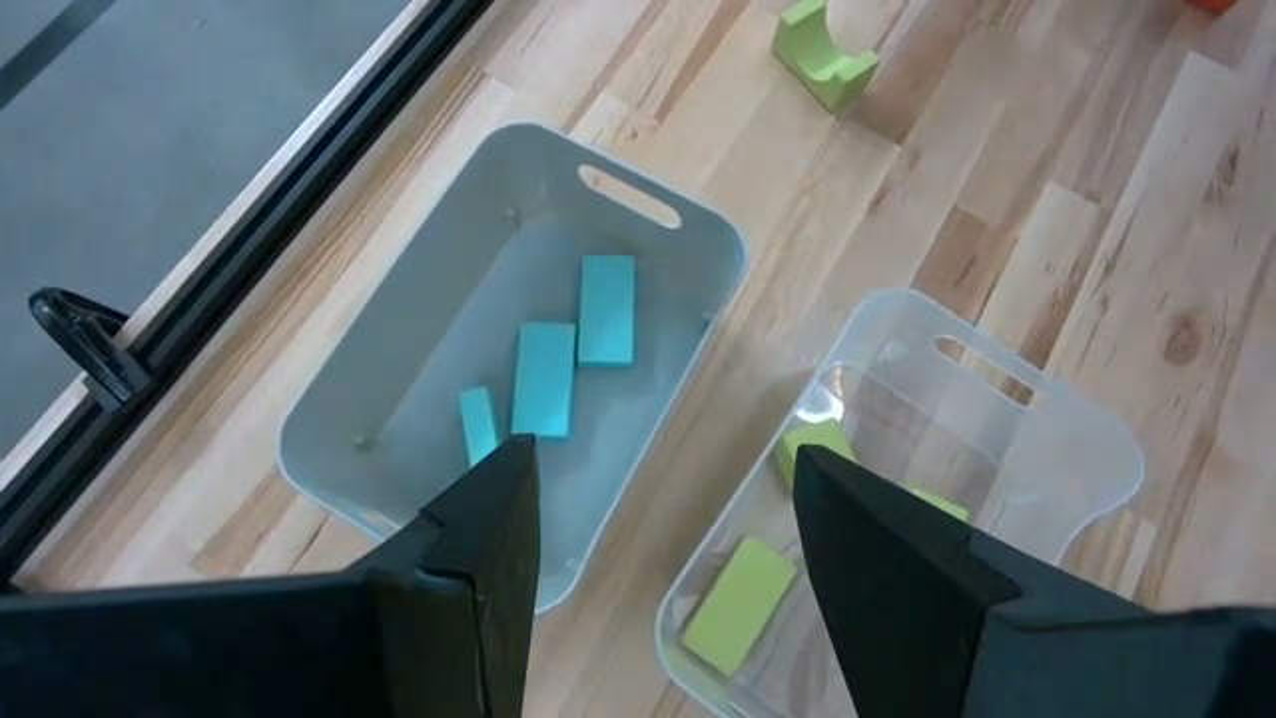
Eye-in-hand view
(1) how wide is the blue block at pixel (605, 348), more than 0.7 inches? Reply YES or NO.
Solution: YES
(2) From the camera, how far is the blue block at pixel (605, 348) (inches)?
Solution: About 13.5 inches
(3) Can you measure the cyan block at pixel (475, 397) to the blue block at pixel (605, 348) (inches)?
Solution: About 2.8 inches
